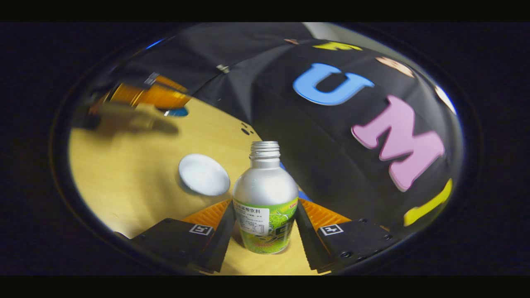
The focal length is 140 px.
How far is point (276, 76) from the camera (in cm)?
63.1
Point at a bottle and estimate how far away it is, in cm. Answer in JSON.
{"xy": [265, 186], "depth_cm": 11.1}
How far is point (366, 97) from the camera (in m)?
0.399
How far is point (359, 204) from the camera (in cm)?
38.8
